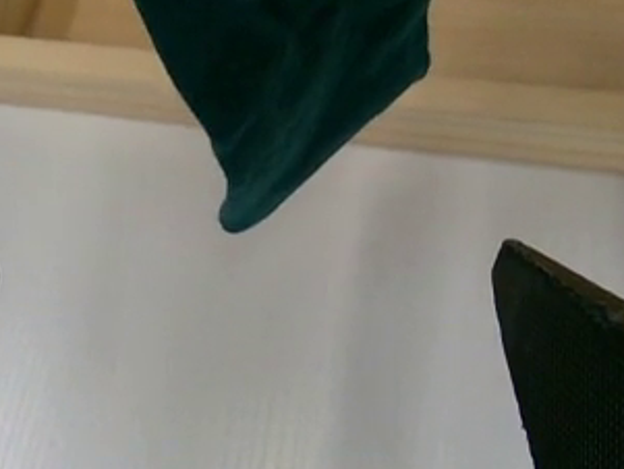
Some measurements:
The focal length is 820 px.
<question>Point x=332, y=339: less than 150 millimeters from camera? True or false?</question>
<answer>false</answer>
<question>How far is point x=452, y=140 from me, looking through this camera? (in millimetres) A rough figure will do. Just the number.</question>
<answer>347</answer>
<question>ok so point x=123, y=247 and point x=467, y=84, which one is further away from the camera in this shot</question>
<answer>point x=123, y=247</answer>
